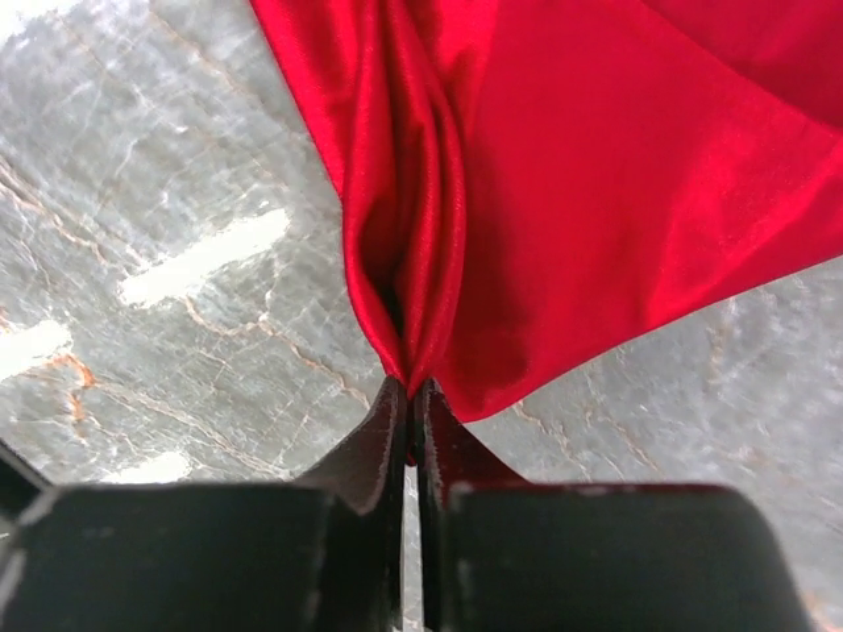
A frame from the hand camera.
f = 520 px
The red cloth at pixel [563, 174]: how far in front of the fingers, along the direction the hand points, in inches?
About 2.0 inches

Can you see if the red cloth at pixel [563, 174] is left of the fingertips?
No

